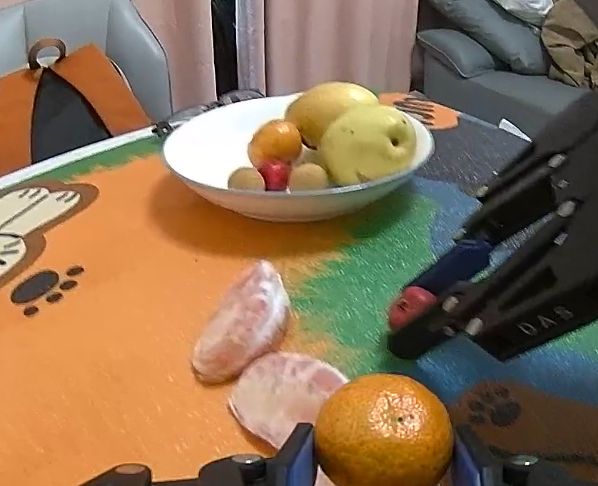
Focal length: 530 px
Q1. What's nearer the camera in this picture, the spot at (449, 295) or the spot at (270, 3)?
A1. The spot at (449, 295).

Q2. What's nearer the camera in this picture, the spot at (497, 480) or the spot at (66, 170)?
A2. The spot at (497, 480).

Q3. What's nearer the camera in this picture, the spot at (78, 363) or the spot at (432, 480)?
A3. The spot at (432, 480).

